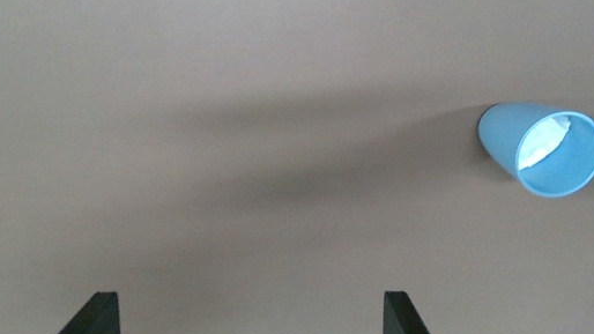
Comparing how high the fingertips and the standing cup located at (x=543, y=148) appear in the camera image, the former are lower.
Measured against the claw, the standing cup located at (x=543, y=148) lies right.
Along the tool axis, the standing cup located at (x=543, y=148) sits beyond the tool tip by 298 millimetres.
